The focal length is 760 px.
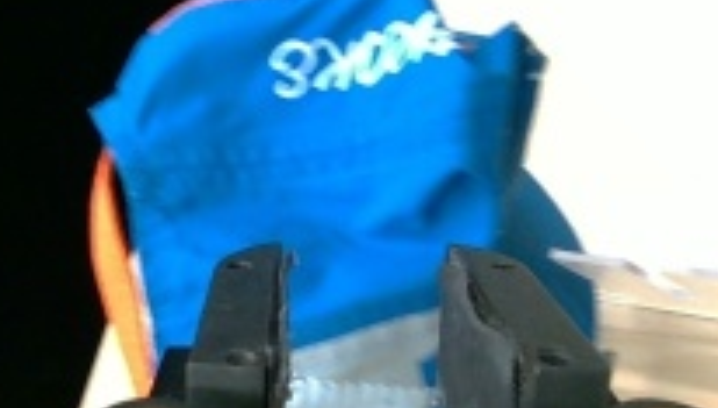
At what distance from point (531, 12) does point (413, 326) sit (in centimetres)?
30.0

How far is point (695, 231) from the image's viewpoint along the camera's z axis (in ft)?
1.06

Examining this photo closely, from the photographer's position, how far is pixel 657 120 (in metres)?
0.35

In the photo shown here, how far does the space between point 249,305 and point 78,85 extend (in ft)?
4.09

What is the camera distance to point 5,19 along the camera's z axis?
44.61 inches

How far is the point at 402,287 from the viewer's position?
16.0 centimetres

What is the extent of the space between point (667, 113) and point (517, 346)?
302 millimetres

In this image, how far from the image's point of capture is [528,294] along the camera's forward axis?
91 millimetres

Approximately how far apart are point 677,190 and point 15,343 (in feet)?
3.62

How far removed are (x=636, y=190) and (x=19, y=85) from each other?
1050mm

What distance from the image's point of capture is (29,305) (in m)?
1.18

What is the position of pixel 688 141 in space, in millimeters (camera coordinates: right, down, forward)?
(141, -26, 341)

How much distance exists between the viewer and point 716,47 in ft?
1.14

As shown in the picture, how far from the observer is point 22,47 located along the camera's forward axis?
1156mm

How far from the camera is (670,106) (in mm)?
352

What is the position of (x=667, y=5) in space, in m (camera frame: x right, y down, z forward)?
(0.142, -0.091, 0.371)

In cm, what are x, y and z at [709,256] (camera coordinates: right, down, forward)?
(14.1, 2.2, 31.8)
